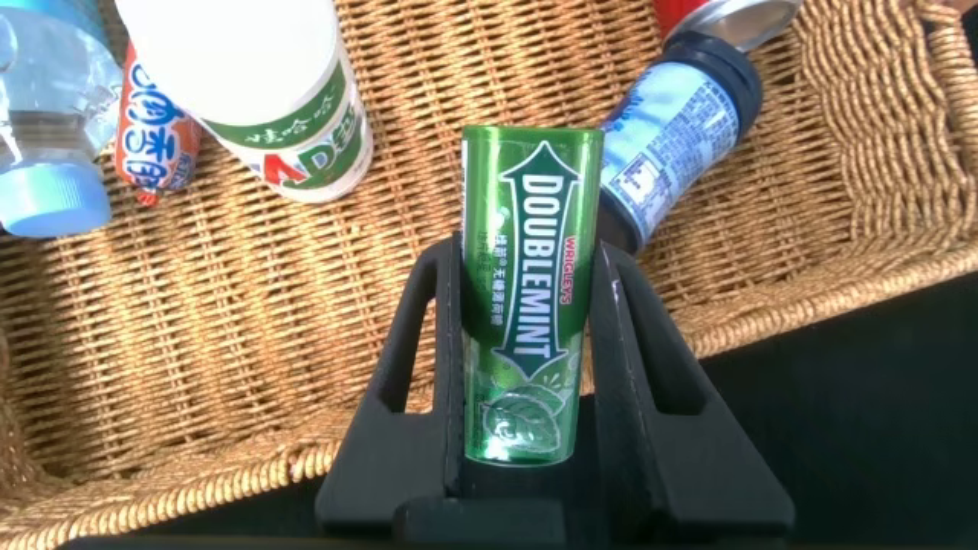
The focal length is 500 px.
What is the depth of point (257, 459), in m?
0.166
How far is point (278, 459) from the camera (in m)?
0.157
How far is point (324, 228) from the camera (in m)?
0.224
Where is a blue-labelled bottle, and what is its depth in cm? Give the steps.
Position in the image: (683, 115)
Endpoints: (621, 106), (703, 171)
Size in the image = sqrt((703 - 621)**2 + (171 - 106)**2) = 105 px
Real size ~ 4.1 cm
Depth = focal length * real size / size in the image = 500 * 4.1 / 105 = 19.5 cm
